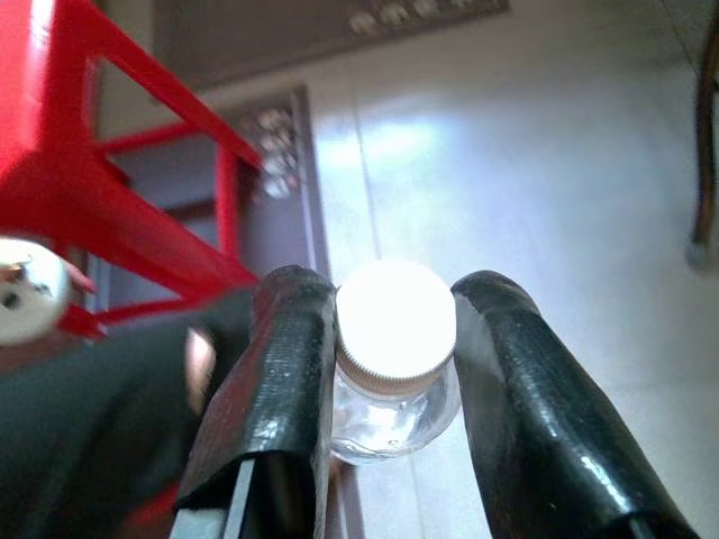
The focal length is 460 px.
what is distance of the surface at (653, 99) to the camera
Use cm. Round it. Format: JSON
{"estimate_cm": 83}
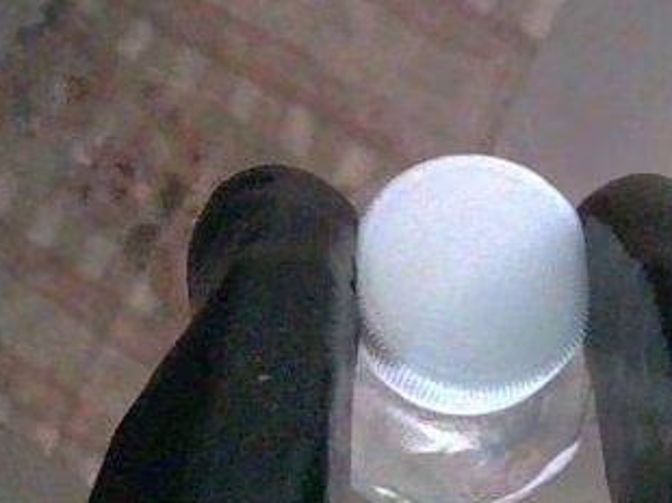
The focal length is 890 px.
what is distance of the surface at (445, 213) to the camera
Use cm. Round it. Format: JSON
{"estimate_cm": 10}
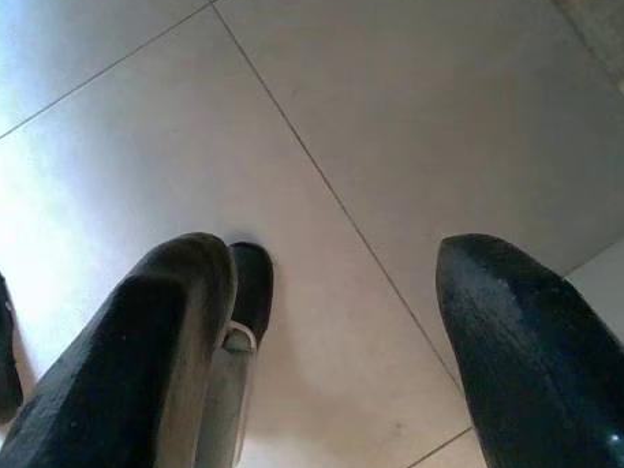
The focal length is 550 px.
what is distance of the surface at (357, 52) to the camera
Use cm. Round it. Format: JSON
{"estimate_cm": 64}
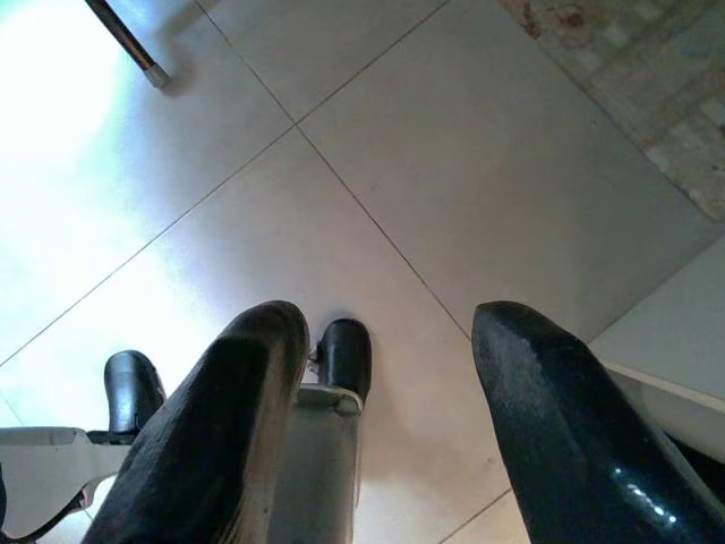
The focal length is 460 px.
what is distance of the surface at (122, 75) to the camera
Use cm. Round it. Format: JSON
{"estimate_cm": 68}
